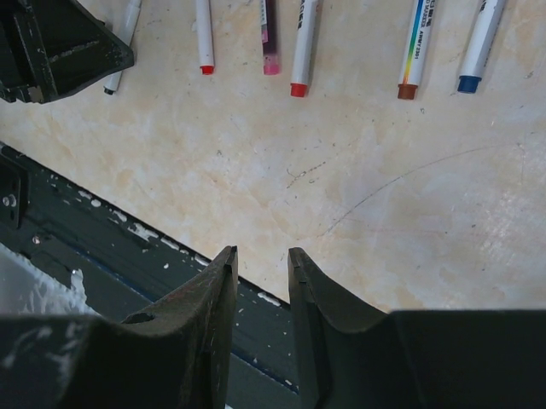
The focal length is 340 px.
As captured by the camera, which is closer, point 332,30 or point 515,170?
point 515,170

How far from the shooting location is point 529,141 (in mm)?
170

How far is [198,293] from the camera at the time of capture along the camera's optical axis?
9.3cm

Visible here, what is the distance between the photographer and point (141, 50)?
0.258 m

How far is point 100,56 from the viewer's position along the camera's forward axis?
23.3 cm

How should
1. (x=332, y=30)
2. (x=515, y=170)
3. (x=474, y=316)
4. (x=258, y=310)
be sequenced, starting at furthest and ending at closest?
(x=258, y=310)
(x=332, y=30)
(x=515, y=170)
(x=474, y=316)

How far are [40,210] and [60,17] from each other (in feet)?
0.733

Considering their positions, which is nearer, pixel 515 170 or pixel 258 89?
pixel 515 170

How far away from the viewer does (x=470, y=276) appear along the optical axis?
0.194m

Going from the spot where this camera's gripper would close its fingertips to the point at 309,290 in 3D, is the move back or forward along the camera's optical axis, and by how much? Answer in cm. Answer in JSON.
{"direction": "back", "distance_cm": 5.3}

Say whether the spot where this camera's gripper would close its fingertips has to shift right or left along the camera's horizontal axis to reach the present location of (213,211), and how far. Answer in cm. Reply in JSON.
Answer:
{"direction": "left", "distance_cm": 4.2}

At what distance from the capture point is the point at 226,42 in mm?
228

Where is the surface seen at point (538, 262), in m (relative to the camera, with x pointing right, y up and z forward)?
(0.144, -0.030, 0.179)

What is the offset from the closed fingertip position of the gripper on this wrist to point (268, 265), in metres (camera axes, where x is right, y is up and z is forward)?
(0.000, -0.023, 0.101)

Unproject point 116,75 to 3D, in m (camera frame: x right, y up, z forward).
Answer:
(-0.126, 0.107, 0.268)

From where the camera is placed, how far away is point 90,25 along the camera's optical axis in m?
0.218

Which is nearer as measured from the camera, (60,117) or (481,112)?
(481,112)

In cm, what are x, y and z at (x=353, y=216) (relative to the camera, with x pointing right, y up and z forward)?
(5.2, -0.6, 21.6)

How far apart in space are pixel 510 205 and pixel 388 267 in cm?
7.6

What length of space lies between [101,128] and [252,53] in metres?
0.158

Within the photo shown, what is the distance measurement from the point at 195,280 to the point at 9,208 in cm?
36.4

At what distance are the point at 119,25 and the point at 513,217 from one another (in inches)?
11.99

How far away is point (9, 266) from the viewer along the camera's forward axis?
0.390 m

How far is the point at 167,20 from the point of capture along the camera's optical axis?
0.243m

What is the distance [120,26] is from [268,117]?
0.147 metres

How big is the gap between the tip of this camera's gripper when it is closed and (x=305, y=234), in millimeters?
88

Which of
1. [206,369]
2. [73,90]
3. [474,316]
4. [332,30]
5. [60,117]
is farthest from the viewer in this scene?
[60,117]
